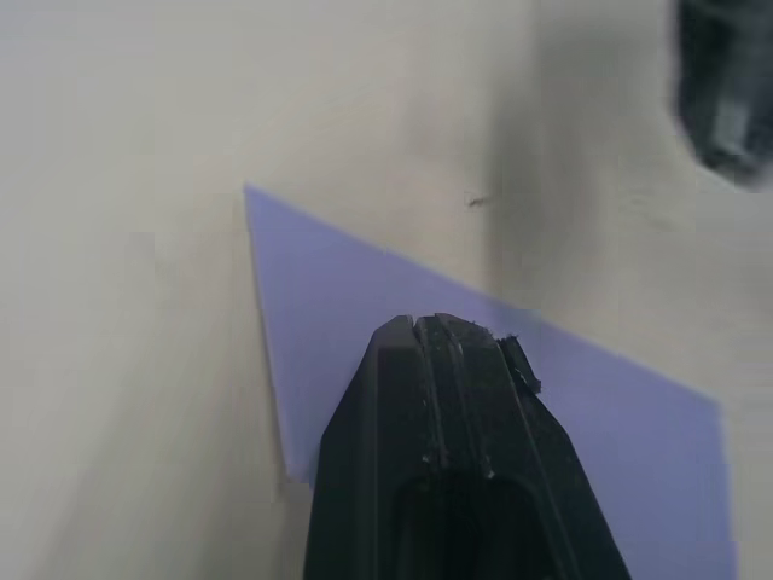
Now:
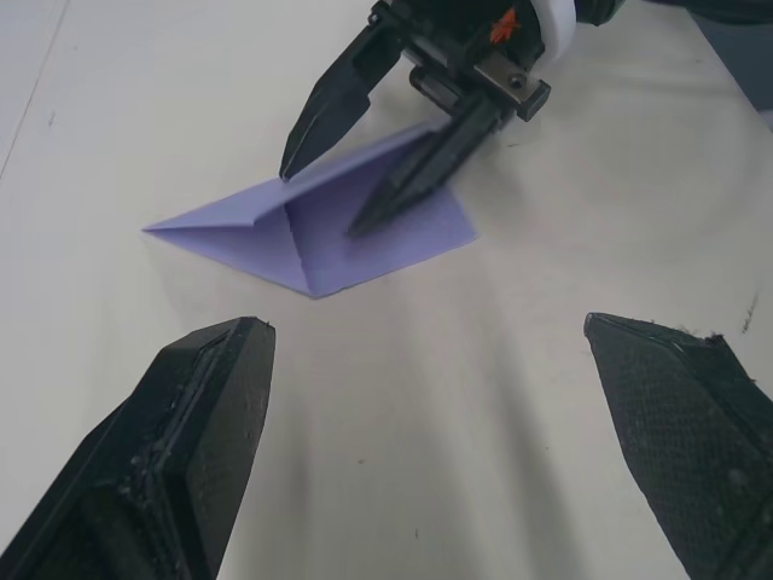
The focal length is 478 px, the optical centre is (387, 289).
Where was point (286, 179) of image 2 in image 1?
moved
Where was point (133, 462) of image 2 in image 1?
on the gripper
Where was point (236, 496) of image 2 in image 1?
on the gripper
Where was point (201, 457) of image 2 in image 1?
on the gripper
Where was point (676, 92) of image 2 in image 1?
out of view
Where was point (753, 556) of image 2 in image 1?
on the gripper
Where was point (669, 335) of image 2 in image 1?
on the gripper
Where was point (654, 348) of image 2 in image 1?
on the gripper
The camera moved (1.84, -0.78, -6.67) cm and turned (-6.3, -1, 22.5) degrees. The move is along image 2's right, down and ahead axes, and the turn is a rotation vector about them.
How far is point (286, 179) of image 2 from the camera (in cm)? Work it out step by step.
In image 1: it moved, so can't triangulate
Depth by eye ≈ 21.5 cm
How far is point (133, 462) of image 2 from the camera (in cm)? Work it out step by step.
In image 1: it moves with the camera, so can't triangulate
Depth by eye ≈ 5.8 cm
